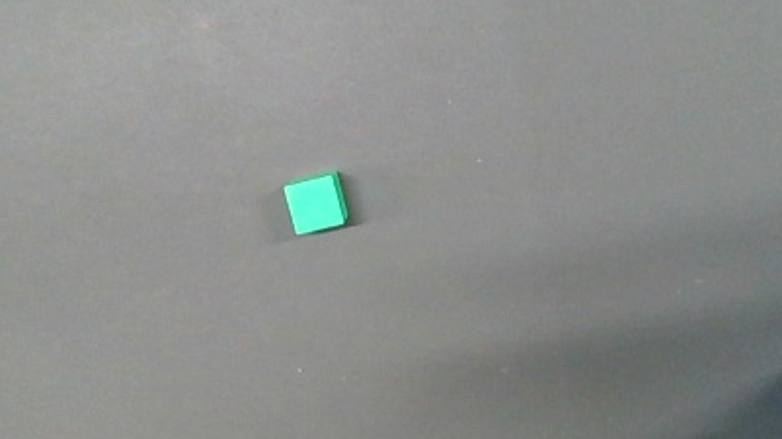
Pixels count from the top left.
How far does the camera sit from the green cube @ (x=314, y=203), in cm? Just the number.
55.0
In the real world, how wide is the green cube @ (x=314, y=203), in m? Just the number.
0.044
